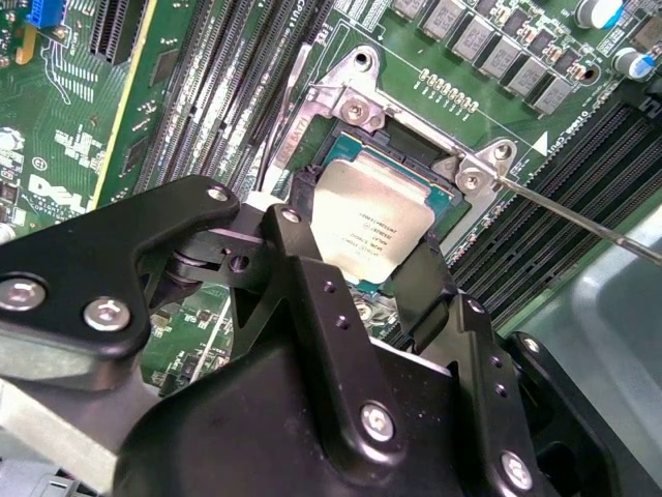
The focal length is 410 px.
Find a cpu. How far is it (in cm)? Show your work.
Location: (367, 223)
Opposite edges: (321, 164), (415, 245)
Size in the image = √((415 - 321)² + (245 - 164)²) = 124 px
Real size ≈ 4.5 cm
Distance from the camera = focal length × real size / size in the image = 410 × 4.5 / 124 = 14.9 cm
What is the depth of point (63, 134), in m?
0.140
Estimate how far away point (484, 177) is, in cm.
13.9
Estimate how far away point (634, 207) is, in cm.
14.7
